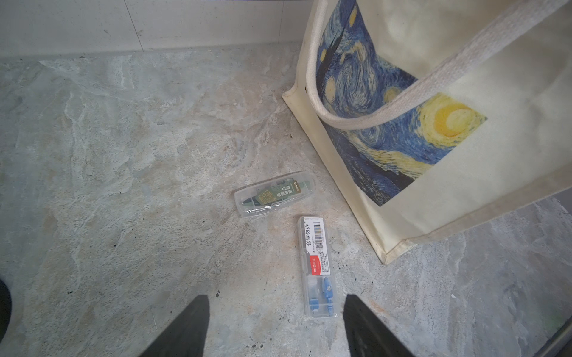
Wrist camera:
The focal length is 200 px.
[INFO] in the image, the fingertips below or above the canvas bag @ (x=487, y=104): below
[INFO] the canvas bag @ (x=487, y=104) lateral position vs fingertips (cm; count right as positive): 15.2
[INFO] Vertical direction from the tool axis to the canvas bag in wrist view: up
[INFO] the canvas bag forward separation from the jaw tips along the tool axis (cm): 9.3
